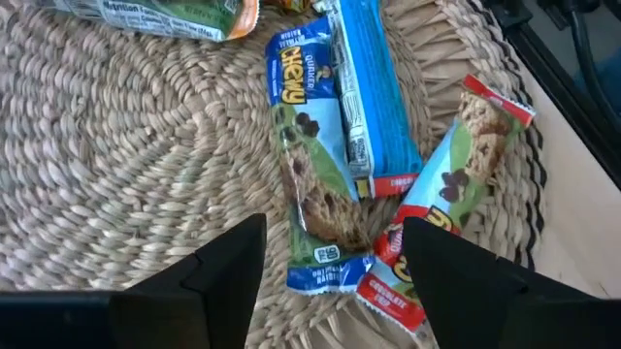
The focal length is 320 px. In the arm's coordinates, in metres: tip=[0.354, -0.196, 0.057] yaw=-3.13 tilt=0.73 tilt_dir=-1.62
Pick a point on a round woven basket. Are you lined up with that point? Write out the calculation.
Round woven basket: pixel (139, 169)
Spot straight below the gripper: (332, 245)
Offset right in the picture ≈ -0.097 m
Offset up in the picture ≈ 0.039 m
Picture right, in the arm's axes = (cos(yaw), sin(yaw)) = (cos(-3.13), sin(-3.13)) = (-1.000, -0.012)
Picture up, in the arm's axes = (-sin(yaw), cos(yaw)) = (0.012, -1.000)
Move = offset right · picture right + offset up · picture up = -0.097 · (-1.000, -0.012) + 0.039 · (0.012, -1.000) = (0.097, -0.038) m
Goal = tip + move = (0.354, -0.196) + (0.097, -0.038) = (0.451, -0.234) m
Distance to move = √(0.097² + (-0.038)²) = 0.104 m
Lined up (within 0.02 m)? 0.104 ≥ 0.02, so no
